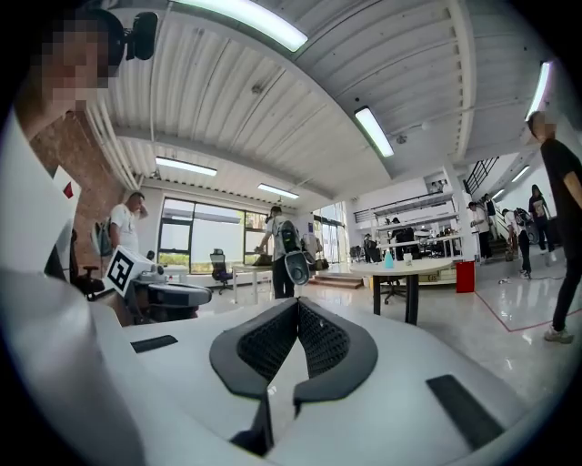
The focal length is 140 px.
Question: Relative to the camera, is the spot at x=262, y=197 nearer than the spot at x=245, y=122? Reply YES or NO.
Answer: NO.

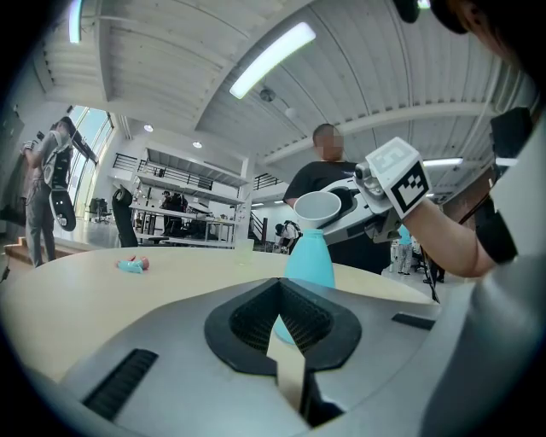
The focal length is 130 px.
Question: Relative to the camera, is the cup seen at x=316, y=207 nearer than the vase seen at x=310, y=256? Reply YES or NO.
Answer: NO.

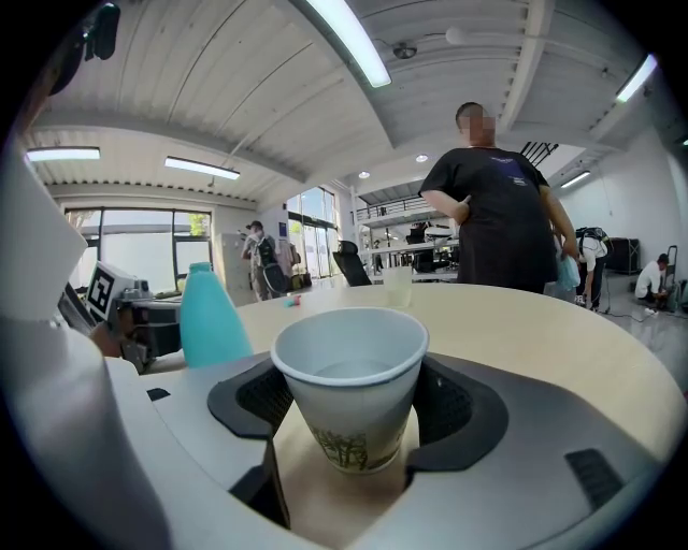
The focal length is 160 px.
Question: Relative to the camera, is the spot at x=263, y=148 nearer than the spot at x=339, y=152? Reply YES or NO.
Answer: YES.

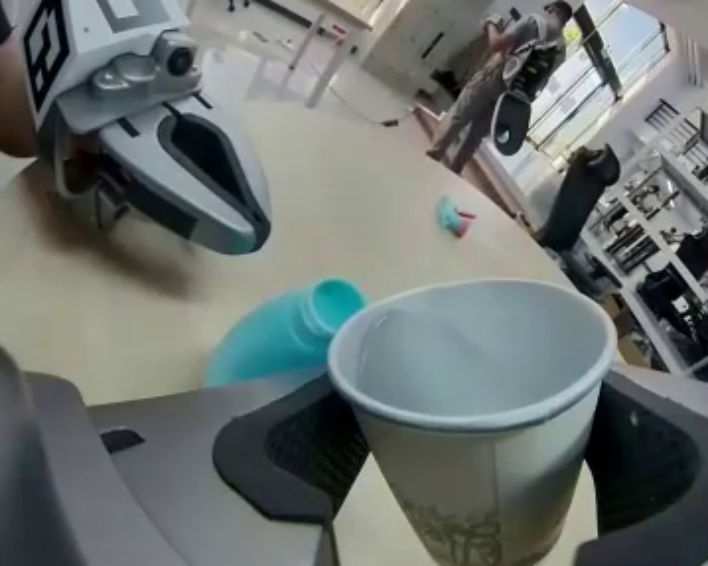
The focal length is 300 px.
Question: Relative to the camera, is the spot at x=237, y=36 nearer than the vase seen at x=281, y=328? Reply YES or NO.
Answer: NO.

